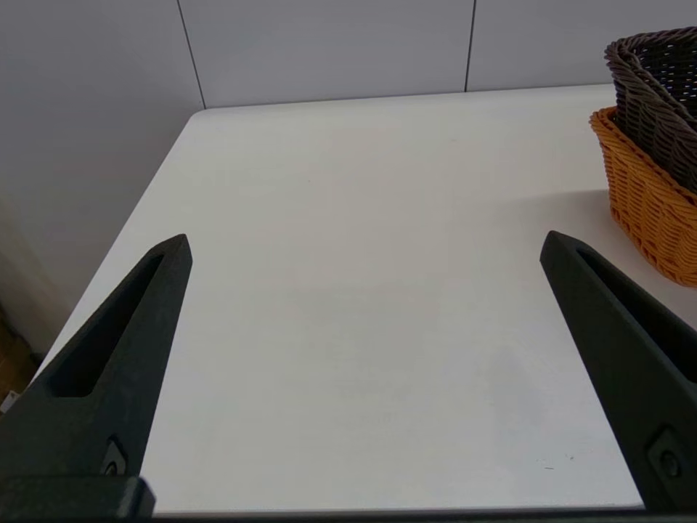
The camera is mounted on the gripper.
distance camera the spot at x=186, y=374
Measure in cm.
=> 34.0 cm
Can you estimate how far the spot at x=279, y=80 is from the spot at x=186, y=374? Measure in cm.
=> 49.8 cm
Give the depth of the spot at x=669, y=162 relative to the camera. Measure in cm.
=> 36.1 cm
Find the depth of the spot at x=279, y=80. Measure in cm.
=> 69.3 cm
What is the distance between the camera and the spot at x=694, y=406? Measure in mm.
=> 71 mm
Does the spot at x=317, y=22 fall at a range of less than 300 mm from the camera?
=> No
